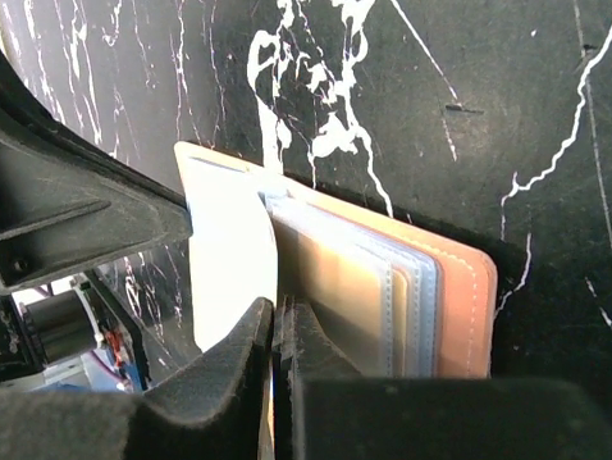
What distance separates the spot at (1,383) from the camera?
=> Somewhere near 40.2cm.
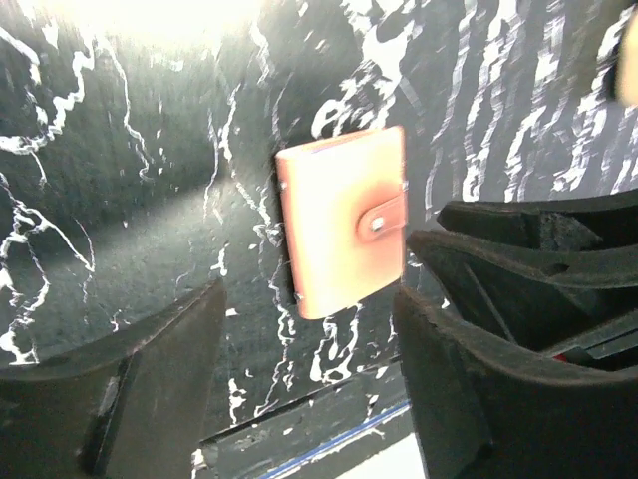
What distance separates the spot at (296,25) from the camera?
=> Somewhere near 18.5cm.
